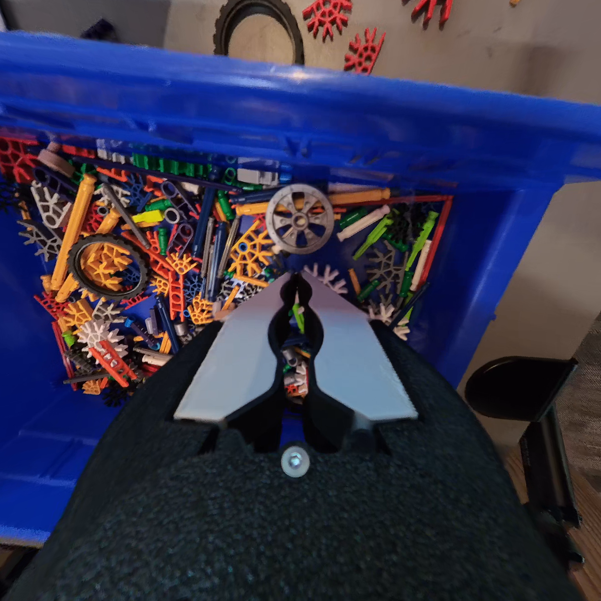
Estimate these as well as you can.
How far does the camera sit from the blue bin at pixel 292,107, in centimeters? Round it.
6 centimeters.

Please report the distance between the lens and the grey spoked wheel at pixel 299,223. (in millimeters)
143 millimeters.

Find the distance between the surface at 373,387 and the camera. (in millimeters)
71 millimeters.

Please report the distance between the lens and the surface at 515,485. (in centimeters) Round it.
25 centimeters.

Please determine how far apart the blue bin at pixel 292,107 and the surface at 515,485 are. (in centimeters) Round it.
37 centimeters.

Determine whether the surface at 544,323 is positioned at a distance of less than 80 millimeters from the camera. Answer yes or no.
No.

